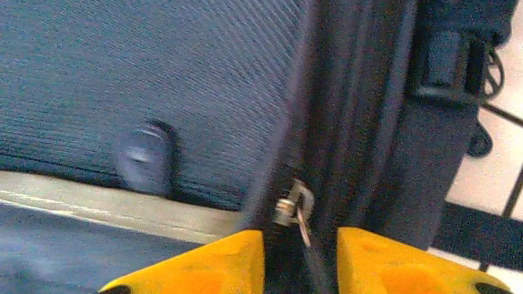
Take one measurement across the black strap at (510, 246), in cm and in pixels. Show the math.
Real size: about 2.2 cm
Opposite edges: (506, 267), (516, 220)
Size in the image = sqrt((516 - 506)^2 + (267 - 220)^2) = 48 px
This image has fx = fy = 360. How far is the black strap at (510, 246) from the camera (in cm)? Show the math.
Depth = focal length * real size / size in the image = 360 * 2.2 / 48 = 16.5 cm
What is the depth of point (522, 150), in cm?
17.9
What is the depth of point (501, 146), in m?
0.18
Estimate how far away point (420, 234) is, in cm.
16.8
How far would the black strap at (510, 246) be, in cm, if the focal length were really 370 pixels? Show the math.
Depth = focal length * real size / size in the image = 370 * 2.2 / 48 = 17.0 cm
